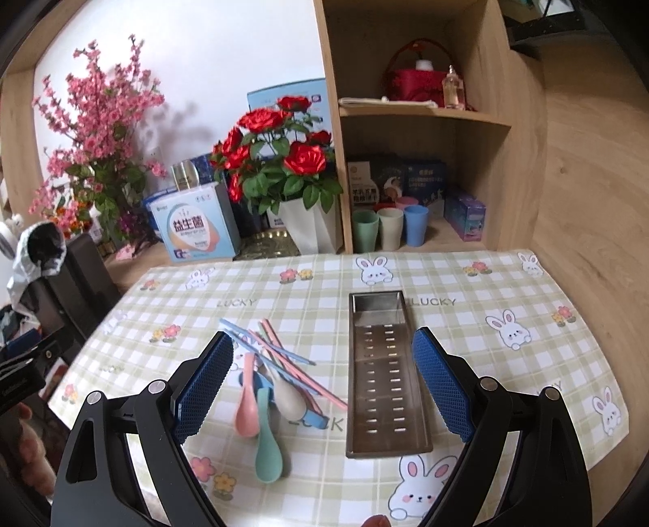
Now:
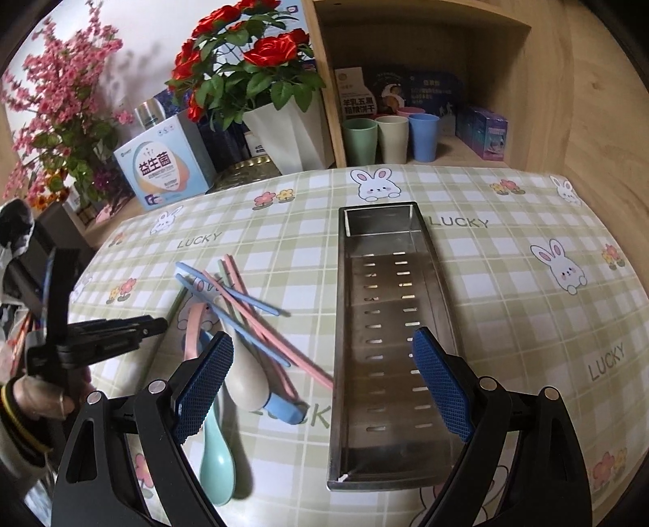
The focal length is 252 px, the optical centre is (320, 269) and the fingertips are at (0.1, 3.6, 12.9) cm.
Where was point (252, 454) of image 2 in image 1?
[292, 449]
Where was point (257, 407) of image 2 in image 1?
[298, 418]
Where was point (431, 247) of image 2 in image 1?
[408, 323]
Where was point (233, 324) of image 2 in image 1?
[275, 367]
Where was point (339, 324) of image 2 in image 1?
[350, 370]
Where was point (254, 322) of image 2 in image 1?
[291, 367]
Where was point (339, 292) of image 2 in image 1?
[350, 350]
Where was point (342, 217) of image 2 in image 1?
[351, 300]
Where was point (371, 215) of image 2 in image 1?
[370, 297]
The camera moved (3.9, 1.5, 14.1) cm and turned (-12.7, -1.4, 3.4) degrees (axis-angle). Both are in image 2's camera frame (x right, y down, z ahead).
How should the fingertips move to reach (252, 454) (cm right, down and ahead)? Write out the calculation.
In image 1: (292, 449)
Lens distortion: too large to triangulate
Estimated depth ≈ 16.0 cm
Right of the camera ≈ -5.5 cm
Down from the camera ≈ 15.3 cm
From the fingertips = (right, down, depth) − fingertips = (-5.5, 15.3, 16.0) − (0.1, 3.6, 12.9) = (-5.6, 11.7, 3.1) cm
Between the fingers? no
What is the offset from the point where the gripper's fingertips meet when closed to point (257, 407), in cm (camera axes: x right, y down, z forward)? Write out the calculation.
In image 1: (298, 418)
Lens distortion: too large to triangulate
Estimated depth ≈ 17.3 cm
Right of the camera ≈ -4.9 cm
Down from the camera ≈ 11.0 cm
From the fingertips = (right, down, depth) − fingertips = (-4.9, 11.0, 17.3) − (0.1, 3.6, 12.9) = (-5.0, 7.4, 4.4) cm
Between the fingers? no
